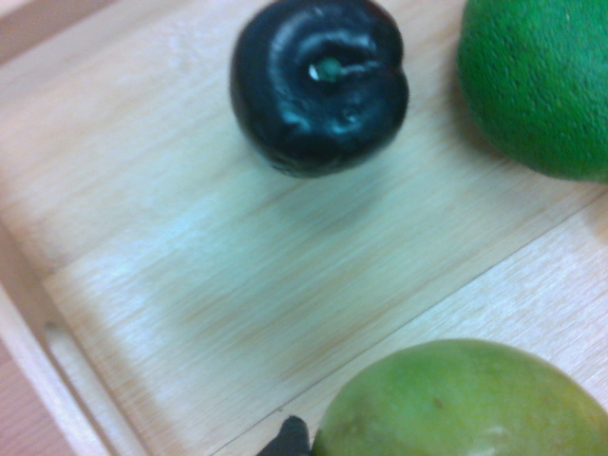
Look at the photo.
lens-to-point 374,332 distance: 226 mm
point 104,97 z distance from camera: 224 mm
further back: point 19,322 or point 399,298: point 399,298
